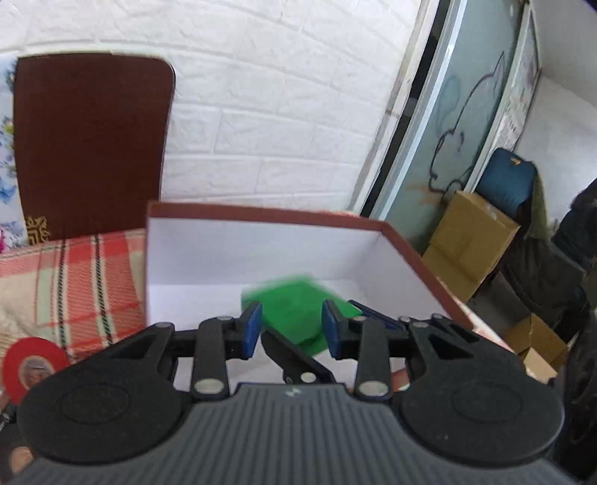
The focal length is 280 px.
does the camera sit more than 0.5 meters from the dark brown board
(yes/no) -> No.
Depth reading at the point at (x=351, y=82)? Tell me briefly. -> 0.476 meters or so.
How far away from the viewer does the point at (x=428, y=218) sit? Tell me briefly. -> About 1.125 meters from the camera.
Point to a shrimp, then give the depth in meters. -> I can't see the shrimp here.
